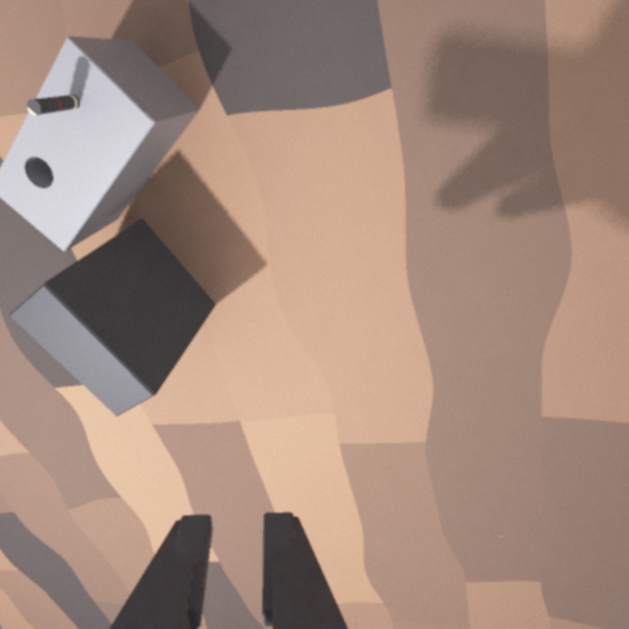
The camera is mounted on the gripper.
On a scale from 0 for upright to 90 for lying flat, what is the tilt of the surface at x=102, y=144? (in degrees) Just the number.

90

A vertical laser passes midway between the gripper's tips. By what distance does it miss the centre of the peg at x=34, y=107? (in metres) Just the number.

0.12

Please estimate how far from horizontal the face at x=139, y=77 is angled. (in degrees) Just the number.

90

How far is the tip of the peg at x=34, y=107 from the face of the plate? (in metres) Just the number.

0.02

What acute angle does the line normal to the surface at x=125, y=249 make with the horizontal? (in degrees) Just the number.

0

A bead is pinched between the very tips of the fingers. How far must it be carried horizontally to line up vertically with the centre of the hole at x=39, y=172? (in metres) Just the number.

0.12

